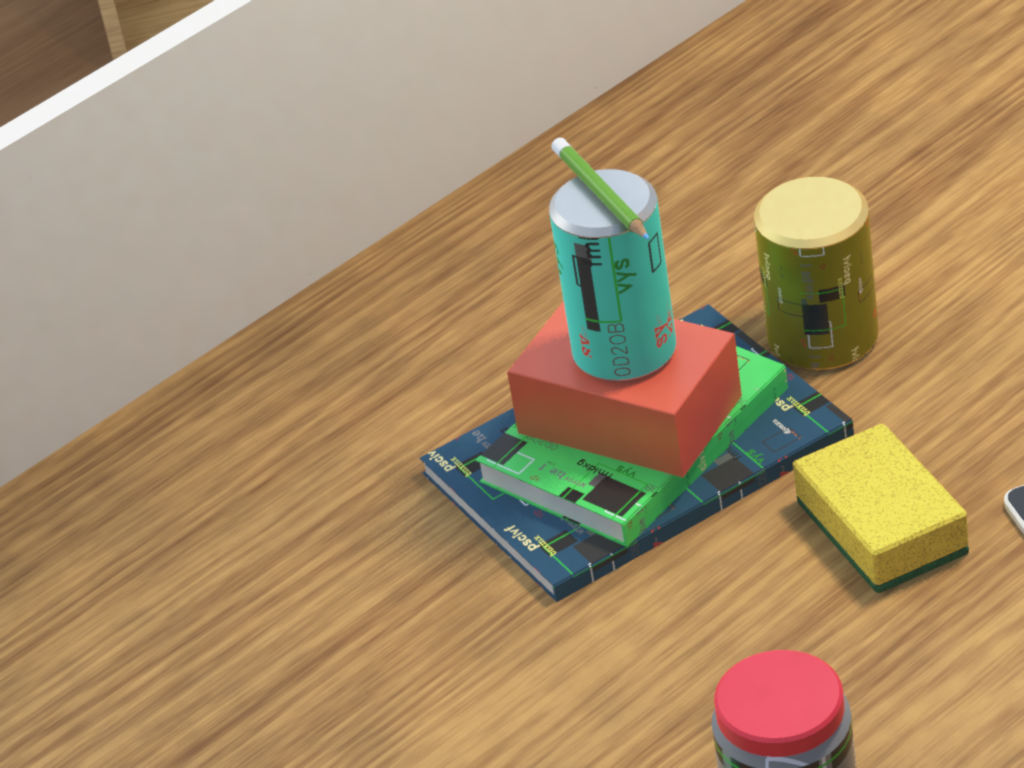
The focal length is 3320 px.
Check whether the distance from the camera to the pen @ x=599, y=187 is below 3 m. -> Yes.
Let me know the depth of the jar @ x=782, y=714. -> 1.83 m.
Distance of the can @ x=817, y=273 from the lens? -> 2.13 m.
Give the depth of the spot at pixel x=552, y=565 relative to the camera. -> 2.06 m.
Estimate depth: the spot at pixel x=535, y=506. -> 2.11 m.
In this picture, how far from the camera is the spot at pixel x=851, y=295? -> 2.15 m.
